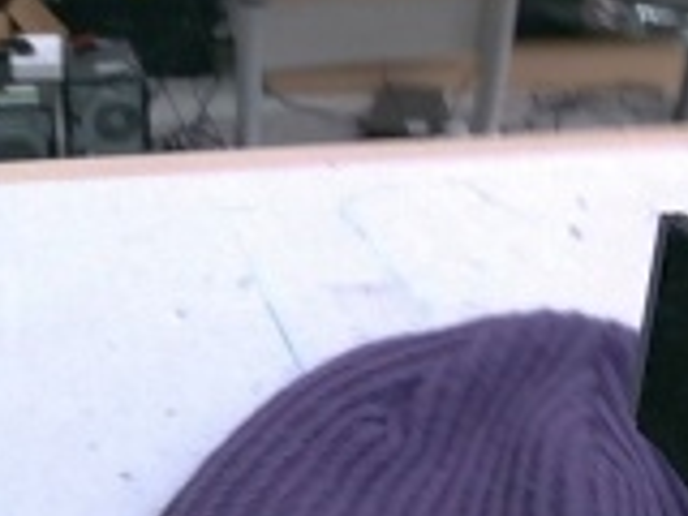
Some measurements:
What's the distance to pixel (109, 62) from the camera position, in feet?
5.8 feet.
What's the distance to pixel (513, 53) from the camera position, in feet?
9.4 feet.
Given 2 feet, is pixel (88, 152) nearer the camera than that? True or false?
False.
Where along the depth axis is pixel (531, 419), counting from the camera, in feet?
0.8 feet.
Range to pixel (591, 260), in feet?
1.3 feet.
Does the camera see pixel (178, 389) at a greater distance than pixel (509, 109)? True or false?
False.
